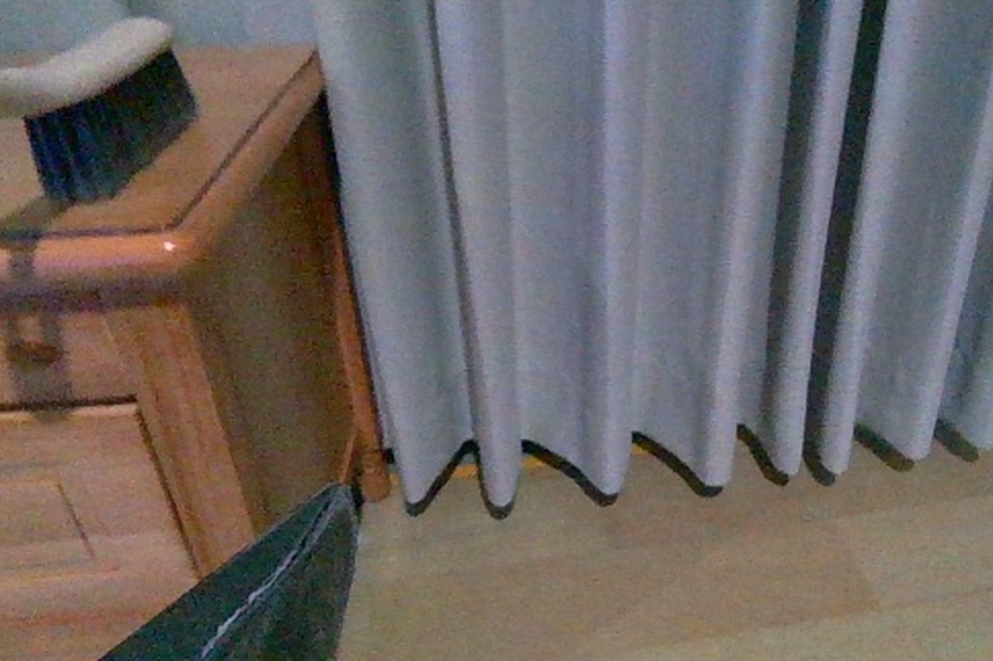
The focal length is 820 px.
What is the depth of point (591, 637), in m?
0.80
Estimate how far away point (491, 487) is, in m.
0.92
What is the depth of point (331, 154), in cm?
76.0
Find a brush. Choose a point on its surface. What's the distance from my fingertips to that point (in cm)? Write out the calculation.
Where the fingertips would meet: at (680, 515), depth: about 10.0 cm
Brush: at (107, 101), depth: about 45.8 cm
Ahead = object depth - fingertip depth = 45.8 - 10.0 = 35.8 cm
Right of the fingertips: about -29.5 cm
Down from the fingertips: about -15.3 cm
Total distance = sqrt(ahead^2 + right^2 + down^2) = sqrt(35.8^2 + (-29.5)^2 + (-15.3)^2) = 48.8 cm
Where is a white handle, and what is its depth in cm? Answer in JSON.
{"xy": [111, 46], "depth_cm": 45.8}
